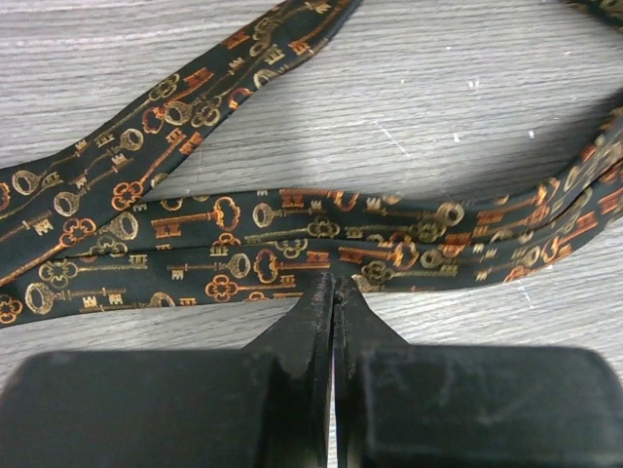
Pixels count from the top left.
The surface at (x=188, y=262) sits 15 centimetres from the camera.
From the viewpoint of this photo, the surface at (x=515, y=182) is 17 centimetres away.
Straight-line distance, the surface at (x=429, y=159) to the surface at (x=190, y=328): 12 centimetres.
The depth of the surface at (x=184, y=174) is 16 centimetres.
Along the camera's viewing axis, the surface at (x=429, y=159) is 17 centimetres out.
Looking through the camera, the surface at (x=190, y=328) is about 16 centimetres away.
